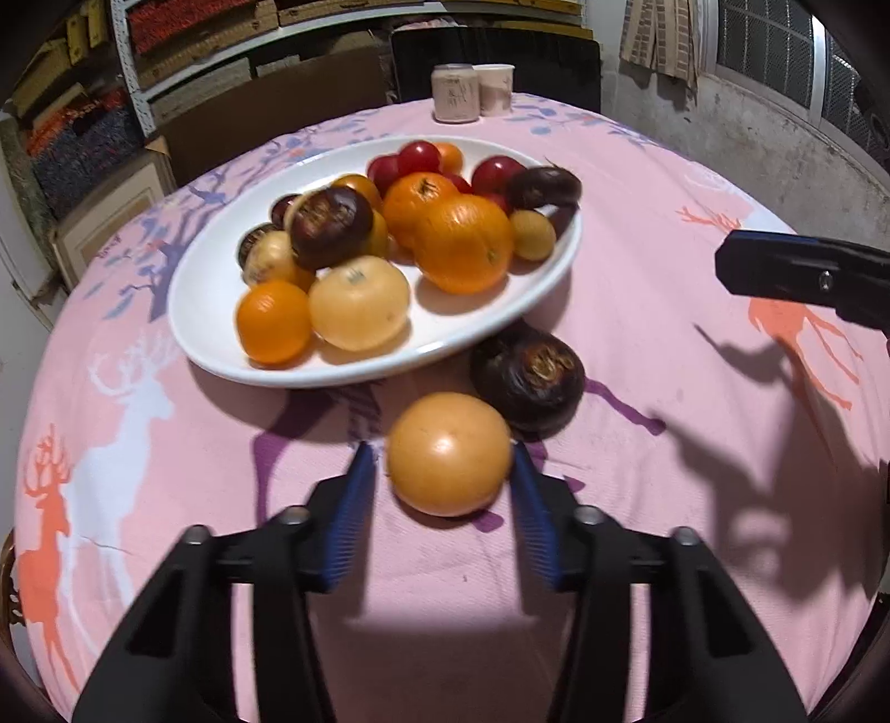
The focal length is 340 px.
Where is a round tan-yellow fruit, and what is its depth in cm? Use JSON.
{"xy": [360, 305], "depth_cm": 12.8}
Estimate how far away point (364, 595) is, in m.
0.10
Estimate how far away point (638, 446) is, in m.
0.12
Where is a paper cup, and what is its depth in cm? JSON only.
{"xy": [495, 76], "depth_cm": 35.5}
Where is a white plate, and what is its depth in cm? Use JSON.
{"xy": [208, 287], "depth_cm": 18.0}
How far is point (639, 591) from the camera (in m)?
0.09
